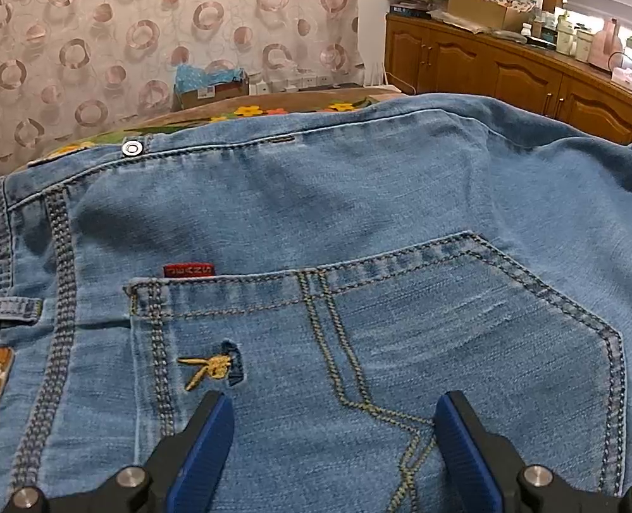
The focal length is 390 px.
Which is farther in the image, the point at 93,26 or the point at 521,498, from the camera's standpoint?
the point at 93,26

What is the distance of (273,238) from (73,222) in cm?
9.4

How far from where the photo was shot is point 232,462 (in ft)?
0.341

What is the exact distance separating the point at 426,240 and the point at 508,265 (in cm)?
3.8

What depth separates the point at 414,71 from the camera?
6.088 ft

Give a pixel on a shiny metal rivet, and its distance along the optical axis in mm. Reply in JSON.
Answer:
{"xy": [131, 149], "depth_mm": 170}

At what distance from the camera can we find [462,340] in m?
0.132

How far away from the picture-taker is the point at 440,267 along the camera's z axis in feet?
0.514

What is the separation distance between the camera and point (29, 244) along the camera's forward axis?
0.149 meters

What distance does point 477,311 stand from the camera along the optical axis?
13.9 centimetres

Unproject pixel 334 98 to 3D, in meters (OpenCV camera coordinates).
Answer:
(0.059, -0.537, 1.243)

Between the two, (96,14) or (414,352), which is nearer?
(414,352)

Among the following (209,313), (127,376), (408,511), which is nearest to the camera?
(408,511)

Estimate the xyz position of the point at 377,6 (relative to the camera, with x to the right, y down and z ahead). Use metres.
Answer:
(0.317, -1.394, 1.808)

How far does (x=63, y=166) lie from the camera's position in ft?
0.524

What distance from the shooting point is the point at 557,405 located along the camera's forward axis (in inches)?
4.11

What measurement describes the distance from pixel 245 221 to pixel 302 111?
42.12 inches

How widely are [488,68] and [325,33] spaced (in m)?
0.842
